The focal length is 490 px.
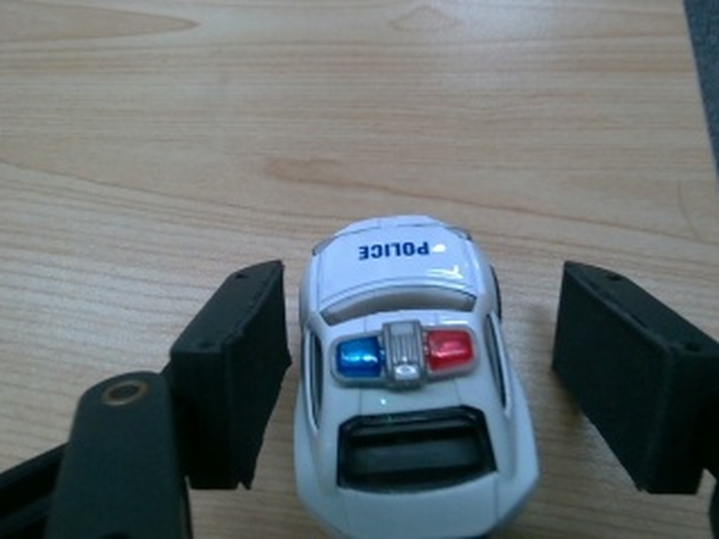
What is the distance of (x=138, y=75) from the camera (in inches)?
5.98

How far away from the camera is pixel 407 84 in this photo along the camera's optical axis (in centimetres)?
14.0

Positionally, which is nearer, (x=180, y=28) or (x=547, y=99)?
(x=547, y=99)

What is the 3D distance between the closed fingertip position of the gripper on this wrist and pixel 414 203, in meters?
0.027

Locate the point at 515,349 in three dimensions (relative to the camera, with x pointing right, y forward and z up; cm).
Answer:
(3.5, 10.8, -1.8)

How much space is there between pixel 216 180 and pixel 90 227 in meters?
0.035

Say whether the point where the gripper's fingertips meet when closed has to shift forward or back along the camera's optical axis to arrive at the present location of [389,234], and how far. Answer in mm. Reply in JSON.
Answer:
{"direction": "back", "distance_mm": 25}

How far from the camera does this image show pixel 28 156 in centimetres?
14.3

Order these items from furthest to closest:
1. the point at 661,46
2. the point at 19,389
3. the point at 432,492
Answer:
the point at 661,46 > the point at 19,389 > the point at 432,492

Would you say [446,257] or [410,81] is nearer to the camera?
[446,257]

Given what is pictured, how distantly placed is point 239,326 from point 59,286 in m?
0.078

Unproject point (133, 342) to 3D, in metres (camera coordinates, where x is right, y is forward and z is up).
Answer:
(-0.053, 0.118, -0.017)

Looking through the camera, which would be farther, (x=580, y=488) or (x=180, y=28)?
(x=180, y=28)

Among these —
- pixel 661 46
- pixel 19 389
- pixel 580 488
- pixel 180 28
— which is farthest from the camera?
pixel 180 28

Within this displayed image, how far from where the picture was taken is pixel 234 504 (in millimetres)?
101

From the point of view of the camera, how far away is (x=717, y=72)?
34.43 inches

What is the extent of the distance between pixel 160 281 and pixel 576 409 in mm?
101

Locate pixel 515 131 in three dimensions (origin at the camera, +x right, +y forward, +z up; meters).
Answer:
(0.042, 0.130, 0.037)

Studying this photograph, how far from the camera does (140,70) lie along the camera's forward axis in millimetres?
152

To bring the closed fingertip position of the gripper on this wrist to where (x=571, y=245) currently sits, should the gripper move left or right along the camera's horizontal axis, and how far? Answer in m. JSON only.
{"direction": "right", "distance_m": 0.038}

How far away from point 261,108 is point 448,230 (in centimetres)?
8.0

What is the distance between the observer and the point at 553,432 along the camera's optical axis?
0.328 feet

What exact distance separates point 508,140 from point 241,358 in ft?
0.310

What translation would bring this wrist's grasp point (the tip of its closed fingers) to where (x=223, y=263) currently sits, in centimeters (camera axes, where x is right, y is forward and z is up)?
(-4.7, 1.1, 0.8)

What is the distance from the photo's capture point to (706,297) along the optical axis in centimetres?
10.8

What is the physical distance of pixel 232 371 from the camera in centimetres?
6.8
